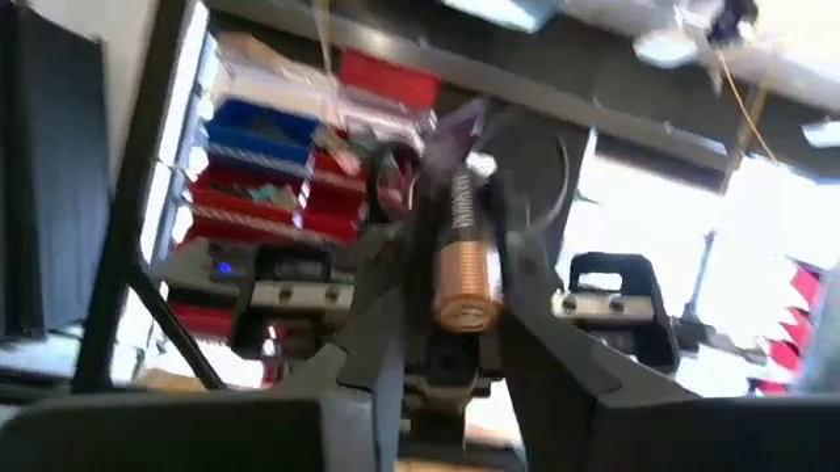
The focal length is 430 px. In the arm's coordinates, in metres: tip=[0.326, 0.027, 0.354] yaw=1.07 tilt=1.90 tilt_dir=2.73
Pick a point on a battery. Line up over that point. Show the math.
Battery: at (466, 277)
Going straight down, the gripper lands at: (461, 307)
Gap right in the picture ≈ -0.002 m
Gap up in the picture ≈ -0.013 m (measured in the arm's xy plane; from this camera angle, the point appears above the landing spot)
Picture right, in the arm's axes = (cos(yaw), sin(yaw)) = (cos(1.07), sin(1.07)) = (0.480, 0.877)
Picture up, in the arm's axes = (-sin(yaw), cos(yaw)) = (-0.877, 0.480)
Move = gap right * picture right + gap up * picture up = -0.002 * (0.480, 0.877) + (-0.013) * (-0.877, 0.480) = (0.010, -0.008) m
New position = tip + move = (0.326, 0.027) + (0.010, -0.008) = (0.336, 0.019) m
Length of the move = sqrt(0.010^2 + (-0.008)^2) = 0.013 m
Lined up already (within 0.02 m)? 0.013 < 0.02, so yes
